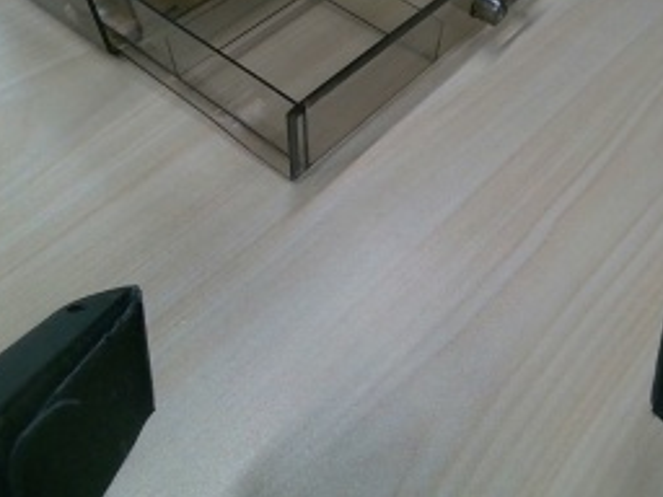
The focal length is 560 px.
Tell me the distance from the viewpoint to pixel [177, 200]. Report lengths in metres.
0.187 metres.
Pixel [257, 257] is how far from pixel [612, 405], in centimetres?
11.0 centimetres.
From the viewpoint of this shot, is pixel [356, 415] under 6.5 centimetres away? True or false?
False.
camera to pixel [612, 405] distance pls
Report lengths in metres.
0.148 metres.
